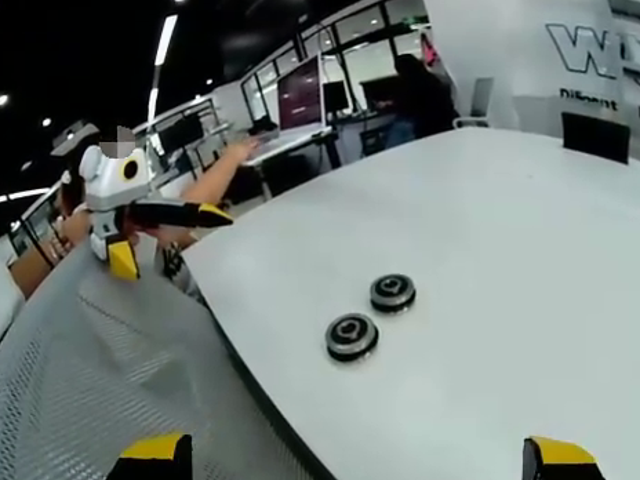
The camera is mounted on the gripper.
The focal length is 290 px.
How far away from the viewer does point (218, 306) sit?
about 35.5 cm

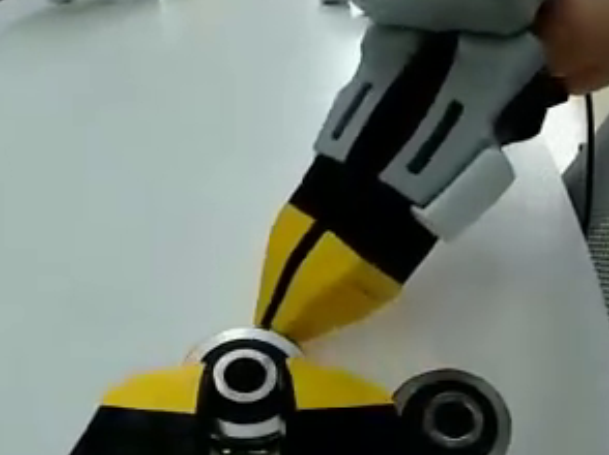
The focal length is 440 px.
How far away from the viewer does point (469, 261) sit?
about 19.8 cm

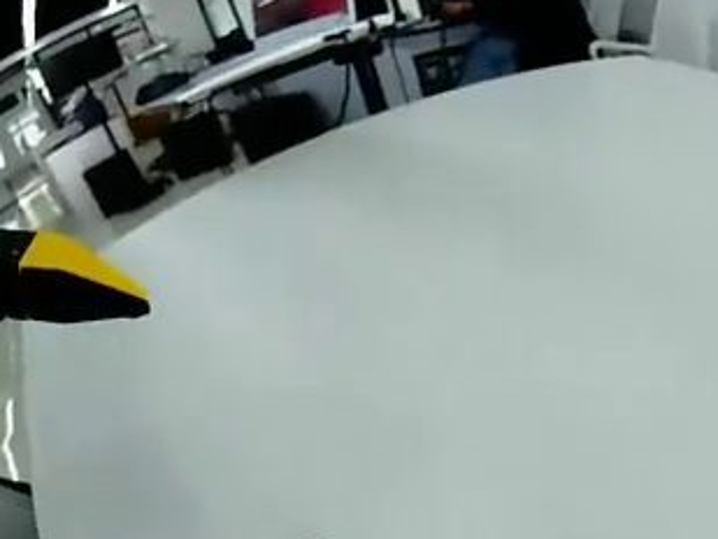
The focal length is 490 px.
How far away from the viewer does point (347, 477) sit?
about 15.4 cm

